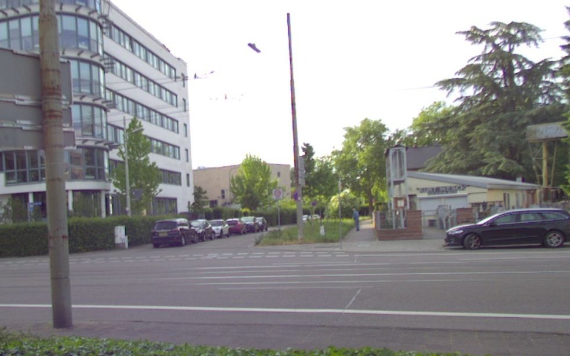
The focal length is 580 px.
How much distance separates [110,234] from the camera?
32.4 metres

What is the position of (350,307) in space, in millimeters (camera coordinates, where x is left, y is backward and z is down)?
(-1144, -10720, 2291)

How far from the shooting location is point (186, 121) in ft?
242

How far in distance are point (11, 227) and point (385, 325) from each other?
26902 millimetres

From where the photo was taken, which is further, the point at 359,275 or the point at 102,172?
the point at 102,172

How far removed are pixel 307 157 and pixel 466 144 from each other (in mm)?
46043

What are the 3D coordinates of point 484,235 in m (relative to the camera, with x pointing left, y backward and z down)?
(-7.65, -24.48, 2.25)

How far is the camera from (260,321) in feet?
31.6

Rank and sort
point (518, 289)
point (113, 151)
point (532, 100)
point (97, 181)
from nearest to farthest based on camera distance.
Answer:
point (518, 289) → point (97, 181) → point (113, 151) → point (532, 100)

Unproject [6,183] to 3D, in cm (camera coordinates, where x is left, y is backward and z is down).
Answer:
(2008, -3919, 30)

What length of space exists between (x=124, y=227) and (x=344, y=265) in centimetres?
1898

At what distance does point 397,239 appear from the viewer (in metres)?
29.8

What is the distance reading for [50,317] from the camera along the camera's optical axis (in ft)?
34.7

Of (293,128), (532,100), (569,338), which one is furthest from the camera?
(532,100)

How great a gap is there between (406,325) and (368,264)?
386 inches

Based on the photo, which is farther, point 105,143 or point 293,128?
point 105,143

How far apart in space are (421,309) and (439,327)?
57.6 inches

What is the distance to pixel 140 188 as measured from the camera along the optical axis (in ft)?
136

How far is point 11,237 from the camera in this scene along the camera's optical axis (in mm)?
29871

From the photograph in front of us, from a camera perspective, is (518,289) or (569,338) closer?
(569,338)

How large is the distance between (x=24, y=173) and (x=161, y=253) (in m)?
15.6

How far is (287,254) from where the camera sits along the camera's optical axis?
25.6m

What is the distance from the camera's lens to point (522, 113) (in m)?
78.4
